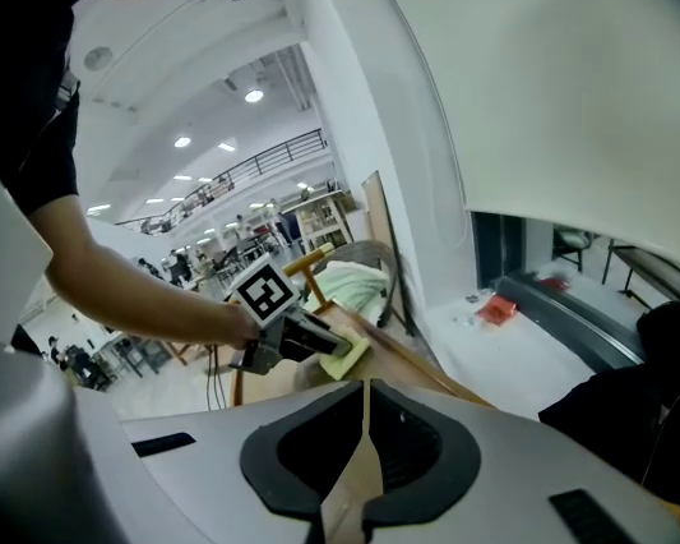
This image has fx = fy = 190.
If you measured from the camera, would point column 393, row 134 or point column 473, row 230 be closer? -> point column 393, row 134
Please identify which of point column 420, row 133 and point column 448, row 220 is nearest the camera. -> Point column 420, row 133.
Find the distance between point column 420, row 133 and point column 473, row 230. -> It comes to 0.385 metres.
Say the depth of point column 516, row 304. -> Close to 0.508 metres.
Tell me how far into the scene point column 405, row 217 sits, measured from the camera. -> It's 0.639 metres away.
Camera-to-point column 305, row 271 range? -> Maybe 0.454 metres.
